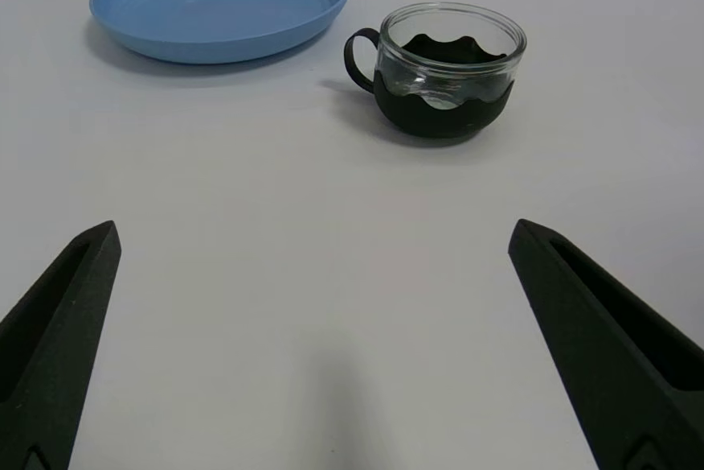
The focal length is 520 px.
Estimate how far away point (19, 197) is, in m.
0.281
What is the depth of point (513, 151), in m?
0.288
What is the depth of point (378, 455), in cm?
17.6
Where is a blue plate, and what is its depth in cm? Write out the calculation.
Position in the image: (220, 7)
Endpoints: (92, 14), (338, 14)
Size in pixels = 338 - 92 = 246 px
Real size ~ 18.8 cm
Distance from the camera = focal length * real size / size in pixels = 520 * 18.8 / 246 = 39.7 cm
